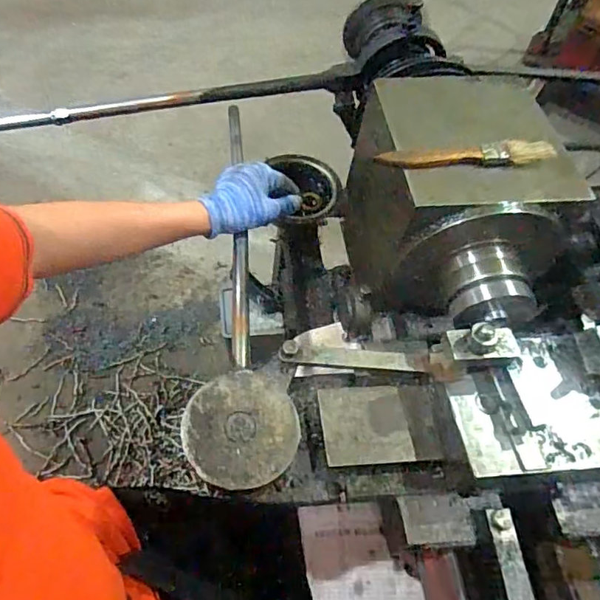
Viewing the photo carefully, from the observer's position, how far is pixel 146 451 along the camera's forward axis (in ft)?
4.041

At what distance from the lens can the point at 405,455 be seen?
1.478ft

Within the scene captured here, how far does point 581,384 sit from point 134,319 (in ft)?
4.035

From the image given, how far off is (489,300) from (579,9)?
2199 millimetres

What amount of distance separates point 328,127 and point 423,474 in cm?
47.4

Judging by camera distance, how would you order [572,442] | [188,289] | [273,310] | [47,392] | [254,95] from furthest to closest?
[188,289]
[47,392]
[273,310]
[254,95]
[572,442]

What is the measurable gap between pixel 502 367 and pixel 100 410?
1118mm

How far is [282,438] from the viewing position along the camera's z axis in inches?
17.04

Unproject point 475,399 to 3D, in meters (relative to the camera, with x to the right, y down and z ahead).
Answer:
(0.144, 0.082, 0.444)

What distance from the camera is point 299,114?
67.5 centimetres

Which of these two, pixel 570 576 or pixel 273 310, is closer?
pixel 570 576

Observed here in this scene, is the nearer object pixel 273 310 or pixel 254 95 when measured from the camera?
pixel 254 95

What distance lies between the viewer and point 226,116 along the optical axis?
0.655 meters

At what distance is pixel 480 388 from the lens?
446 millimetres

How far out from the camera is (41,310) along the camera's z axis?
1.412 meters

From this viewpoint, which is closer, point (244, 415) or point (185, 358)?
point (244, 415)

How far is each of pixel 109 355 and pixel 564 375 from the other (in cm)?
119.6

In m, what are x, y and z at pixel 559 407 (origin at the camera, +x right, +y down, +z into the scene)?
(0.213, 0.087, 0.448)

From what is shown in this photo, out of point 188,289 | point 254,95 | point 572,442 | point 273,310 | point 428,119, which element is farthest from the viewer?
point 188,289

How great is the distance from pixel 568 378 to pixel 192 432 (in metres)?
0.326

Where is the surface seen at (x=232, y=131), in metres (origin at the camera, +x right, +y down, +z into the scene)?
(-0.093, -0.231, 0.667)

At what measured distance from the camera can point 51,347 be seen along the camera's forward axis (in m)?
1.367

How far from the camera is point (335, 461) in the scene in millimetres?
443
